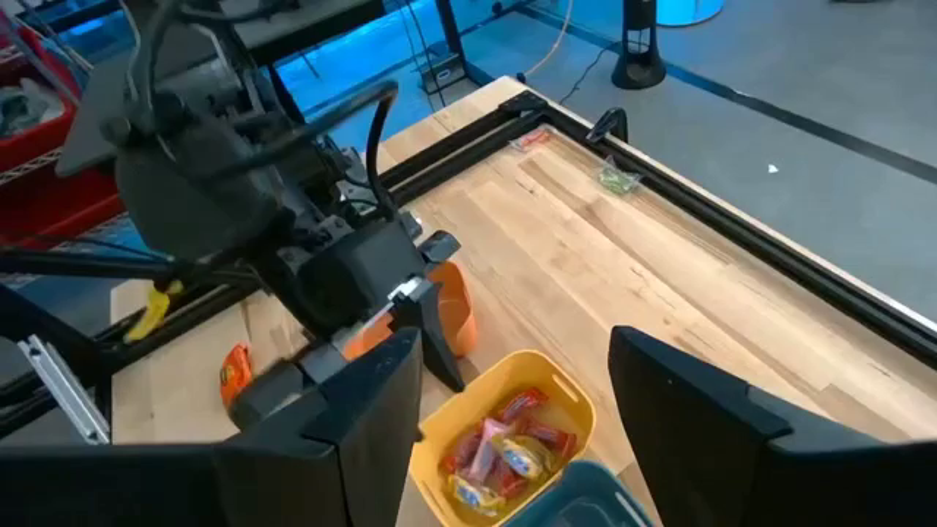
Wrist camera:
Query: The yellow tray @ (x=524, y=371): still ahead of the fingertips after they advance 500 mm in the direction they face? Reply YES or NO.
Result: NO
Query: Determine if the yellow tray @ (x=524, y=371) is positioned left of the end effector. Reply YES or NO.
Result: NO
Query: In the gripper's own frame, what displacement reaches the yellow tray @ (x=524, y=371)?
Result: right: 35 mm, then down: 200 mm, then forward: 296 mm
